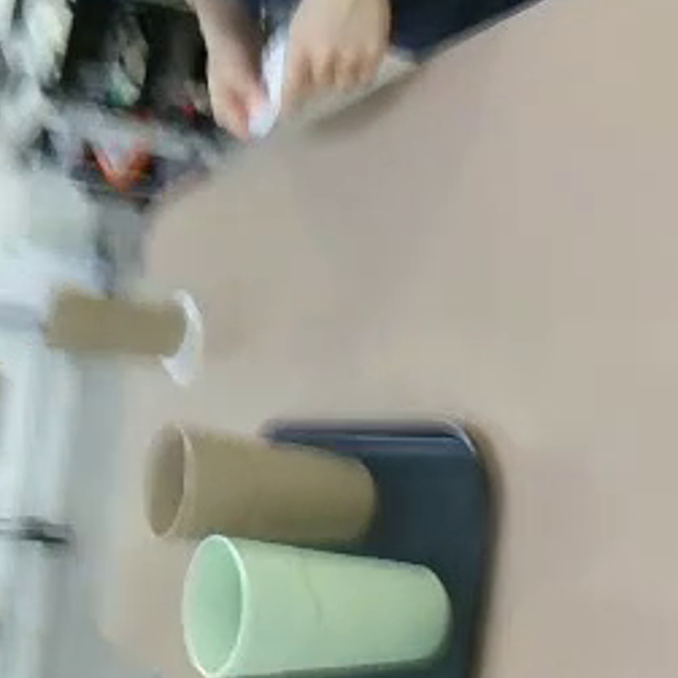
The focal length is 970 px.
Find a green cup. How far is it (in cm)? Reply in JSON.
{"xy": [268, 611], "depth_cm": 56.2}
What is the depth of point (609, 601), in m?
0.52
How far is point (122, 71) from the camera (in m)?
3.11
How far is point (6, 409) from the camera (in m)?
4.49
